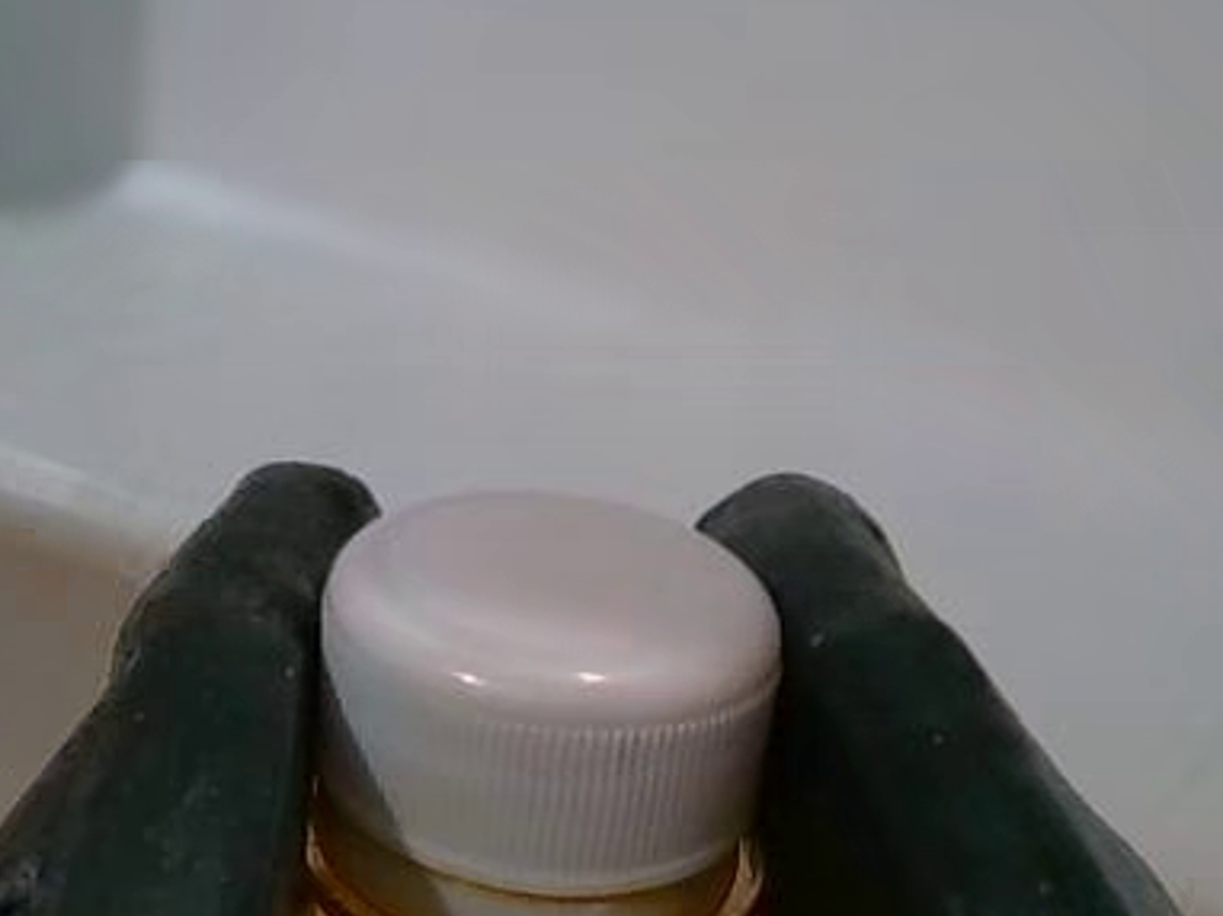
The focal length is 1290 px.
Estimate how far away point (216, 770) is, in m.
0.06
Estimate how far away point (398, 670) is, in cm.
7.1
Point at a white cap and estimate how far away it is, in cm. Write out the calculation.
Pixel: (549, 664)
Endpoints: (328, 696), (769, 696)
Apparent size = 769 - 328 = 441 px
True size ~ 2.5 cm
Distance = focal length * true size / apparent size = 1290 * 2.5 / 441 = 7.3 cm
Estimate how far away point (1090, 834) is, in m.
0.06
